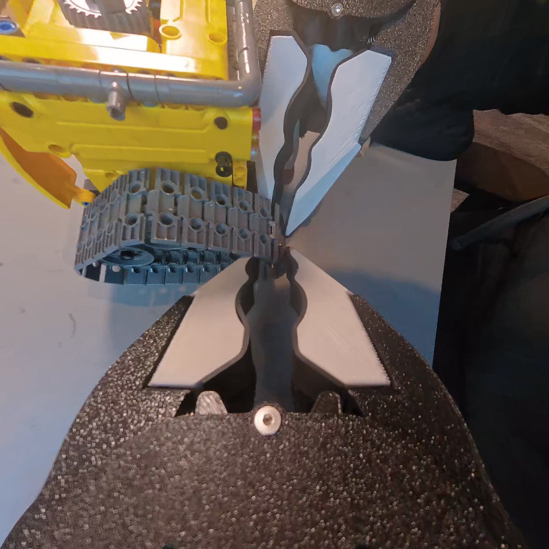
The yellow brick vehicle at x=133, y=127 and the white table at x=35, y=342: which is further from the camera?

the white table

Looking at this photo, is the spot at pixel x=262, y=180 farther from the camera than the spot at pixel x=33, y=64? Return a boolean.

true

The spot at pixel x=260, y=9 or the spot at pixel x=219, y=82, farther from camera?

the spot at pixel x=260, y=9

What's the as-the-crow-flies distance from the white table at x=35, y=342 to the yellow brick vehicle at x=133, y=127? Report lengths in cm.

15.2 cm

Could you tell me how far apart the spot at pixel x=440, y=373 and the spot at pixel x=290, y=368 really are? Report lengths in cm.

12.6 cm

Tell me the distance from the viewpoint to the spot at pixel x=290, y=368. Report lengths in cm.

16.5 cm

